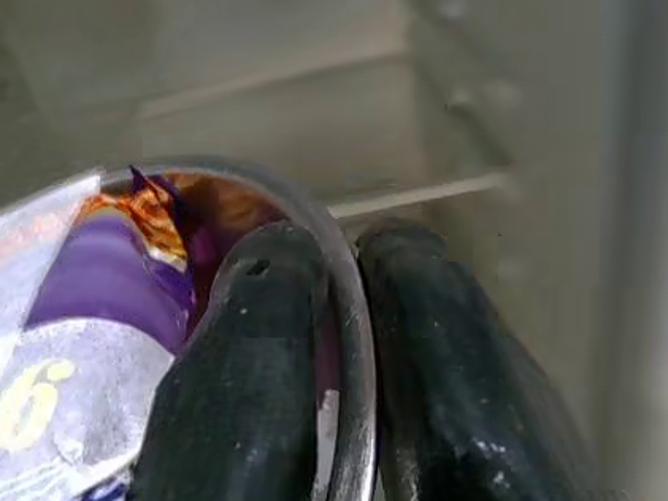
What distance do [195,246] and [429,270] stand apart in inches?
2.84

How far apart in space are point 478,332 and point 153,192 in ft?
0.290

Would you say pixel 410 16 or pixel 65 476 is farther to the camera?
pixel 410 16

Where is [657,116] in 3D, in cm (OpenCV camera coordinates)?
(10.6, -4.4, 21.5)

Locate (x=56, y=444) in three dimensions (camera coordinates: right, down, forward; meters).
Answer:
(-0.040, 0.028, 0.093)

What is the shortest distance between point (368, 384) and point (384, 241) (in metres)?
0.019

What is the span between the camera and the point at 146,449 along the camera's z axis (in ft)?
0.209

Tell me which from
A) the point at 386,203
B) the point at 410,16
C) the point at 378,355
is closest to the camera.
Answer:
the point at 378,355

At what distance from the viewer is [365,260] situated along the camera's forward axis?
0.092 metres

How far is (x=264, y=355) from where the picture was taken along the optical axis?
0.215ft

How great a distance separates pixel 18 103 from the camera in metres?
0.552

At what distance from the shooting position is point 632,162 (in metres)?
0.231

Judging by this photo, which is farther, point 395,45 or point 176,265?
point 395,45

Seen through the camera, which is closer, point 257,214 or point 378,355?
point 378,355

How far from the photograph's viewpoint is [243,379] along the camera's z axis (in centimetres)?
6.3

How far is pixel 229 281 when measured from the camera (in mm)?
80

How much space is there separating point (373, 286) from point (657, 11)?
0.534 feet

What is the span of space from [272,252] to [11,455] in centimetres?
4.9

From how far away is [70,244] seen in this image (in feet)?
0.407

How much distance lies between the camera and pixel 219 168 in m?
0.136

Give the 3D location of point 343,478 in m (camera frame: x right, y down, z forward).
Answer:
(0.001, 0.027, 0.079)

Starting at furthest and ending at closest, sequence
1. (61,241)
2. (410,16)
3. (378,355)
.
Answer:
(410,16) → (61,241) → (378,355)
